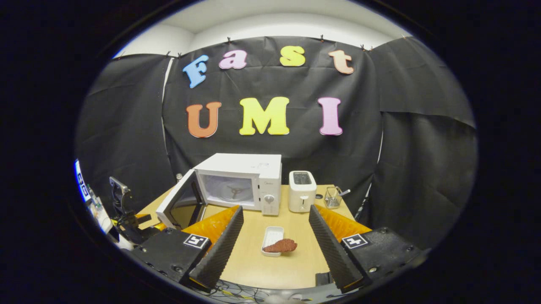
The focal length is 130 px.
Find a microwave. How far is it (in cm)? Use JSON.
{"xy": [252, 183], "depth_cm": 55.5}
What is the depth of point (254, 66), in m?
0.820
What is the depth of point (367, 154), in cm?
85.1
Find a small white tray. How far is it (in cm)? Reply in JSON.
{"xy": [273, 231], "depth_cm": 47.3}
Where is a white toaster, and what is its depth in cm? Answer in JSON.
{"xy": [303, 186], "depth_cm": 58.2}
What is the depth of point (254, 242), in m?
0.419
